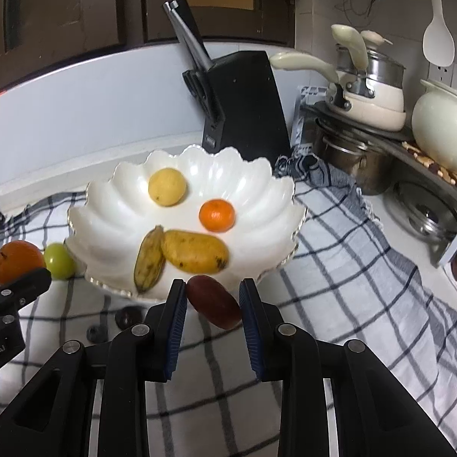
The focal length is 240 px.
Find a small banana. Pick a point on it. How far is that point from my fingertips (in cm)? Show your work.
Where the fingertips would meet: pixel (214, 288), depth ≈ 12.9 cm
Small banana: pixel (150, 259), depth ≈ 24.6 cm
Forward = object depth - fingertip depth = 24.6 - 12.9 = 11.7 cm
Right of the fingertips ≈ -6.8 cm
Down from the fingertips ≈ 0.2 cm
Total distance = √(forward² + right² + down²) = √(11.7² + (-6.8)² + 0.2²) = 13.5 cm
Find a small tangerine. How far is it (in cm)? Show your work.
Position in the image: (217, 215)
Opposite edges: (198, 216), (235, 216)
Span in pixels = 235 - 198 = 37 px
Physical span ≈ 4.8 cm
Distance = focal length × physical span / span in pixels = 240 × 4.8 / 37 = 31.1 cm
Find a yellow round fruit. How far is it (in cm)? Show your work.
Position in the image: (167, 186)
Opposite edges: (148, 193), (186, 181)
Span in pixels = √((186 - 148)² + (193 - 181)²) = 40 px
Physical span ≈ 5.9 cm
Distance = focal length × physical span / span in pixels = 240 × 5.9 / 40 = 35.4 cm
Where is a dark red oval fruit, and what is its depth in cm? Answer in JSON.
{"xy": [215, 301], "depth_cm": 11.2}
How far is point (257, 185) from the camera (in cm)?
33.5
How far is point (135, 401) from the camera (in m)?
0.043
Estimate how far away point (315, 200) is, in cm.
37.2
